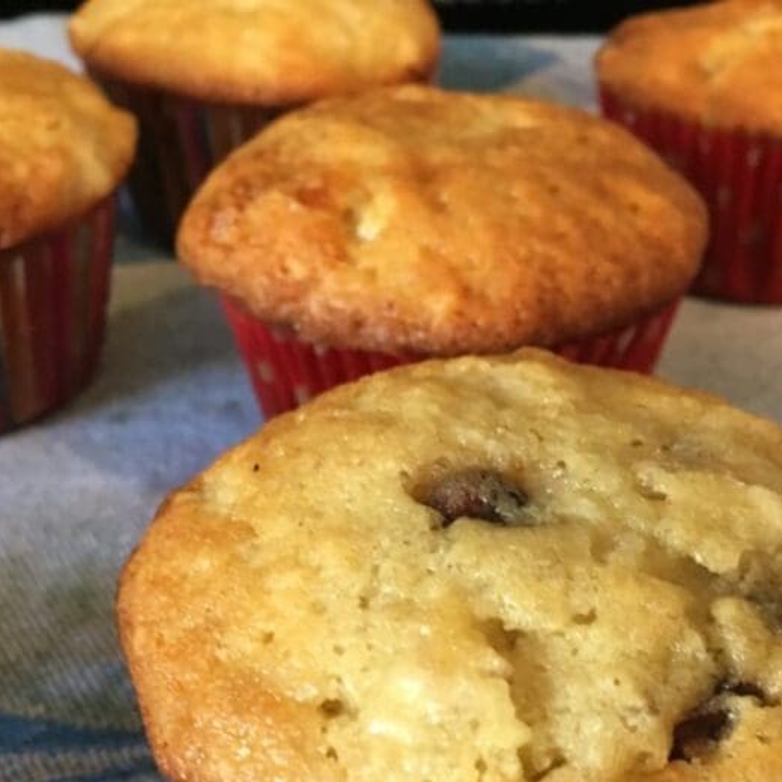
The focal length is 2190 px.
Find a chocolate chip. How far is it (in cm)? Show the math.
Position in the image: (475, 498)
Endpoints: (418, 492), (528, 503)
Apparent span = sqrt((528 - 418)**2 + (503 - 492)**2) = 111 px
True span ~ 1.0 cm
Distance from the camera = focal length * true span / apparent span = 2190 * 1.0 / 111 = 19.7 cm
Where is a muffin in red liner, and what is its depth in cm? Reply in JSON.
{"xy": [525, 698], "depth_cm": 18.8}
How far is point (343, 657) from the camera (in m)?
0.191
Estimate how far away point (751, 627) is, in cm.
19.5
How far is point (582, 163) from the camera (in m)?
0.269
